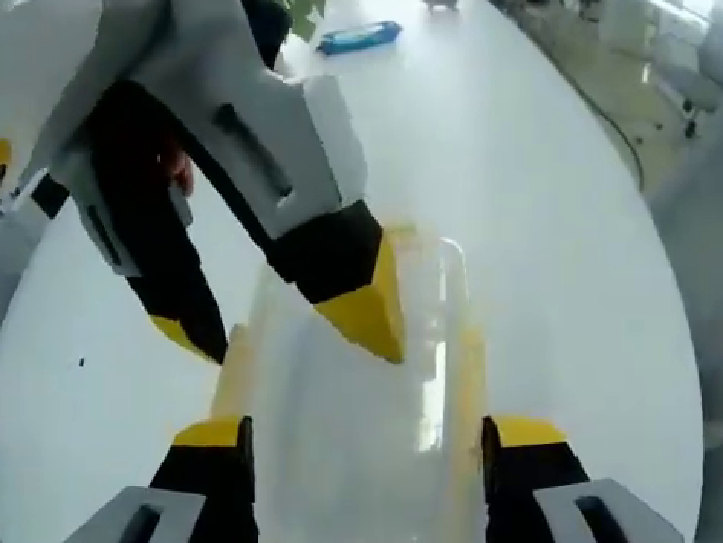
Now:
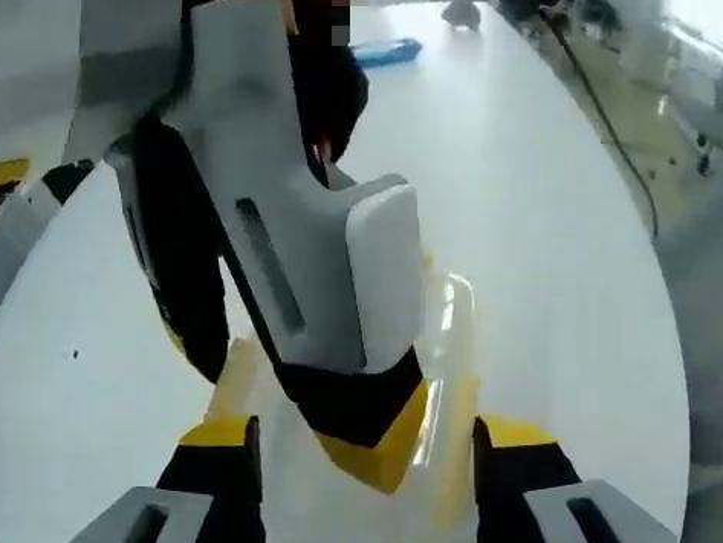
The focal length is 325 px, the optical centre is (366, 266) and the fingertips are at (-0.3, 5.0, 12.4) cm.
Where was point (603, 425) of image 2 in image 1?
[609, 407]
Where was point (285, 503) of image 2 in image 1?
[297, 488]
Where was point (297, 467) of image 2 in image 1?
[306, 449]
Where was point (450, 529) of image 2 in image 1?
[464, 514]
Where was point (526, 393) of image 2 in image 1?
[528, 379]
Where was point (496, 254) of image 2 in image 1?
[486, 227]
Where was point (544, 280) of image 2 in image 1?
[538, 253]
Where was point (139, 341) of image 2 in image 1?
[142, 342]
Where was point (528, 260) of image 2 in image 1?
[520, 232]
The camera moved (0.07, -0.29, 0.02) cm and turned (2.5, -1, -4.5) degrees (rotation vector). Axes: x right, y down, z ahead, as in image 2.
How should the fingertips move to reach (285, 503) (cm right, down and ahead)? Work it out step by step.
Same point in image 1: (297, 488)
Lens distortion: too large to triangulate
Depth by eye ≈ 15.8 cm
Right of the camera ≈ -5.0 cm
Down from the camera ≈ 14.8 cm
From the fingertips = (right, down, depth) - fingertips = (-5.0, 14.8, 15.8) - (-0.3, 5.0, 12.4) = (-4.7, 9.8, 3.4) cm
Would the fingertips close on that exact spot? no
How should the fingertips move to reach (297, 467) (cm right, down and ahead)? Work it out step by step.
Same point in image 1: (306, 449)
Lens distortion: too large to triangulate
Depth by eye ≈ 17.3 cm
Right of the camera ≈ -4.3 cm
Down from the camera ≈ 12.6 cm
From the fingertips = (right, down, depth) - fingertips = (-4.3, 12.6, 17.3) - (-0.3, 5.0, 12.4) = (-4.0, 7.6, 4.9) cm
Would the fingertips close on that exact spot? no
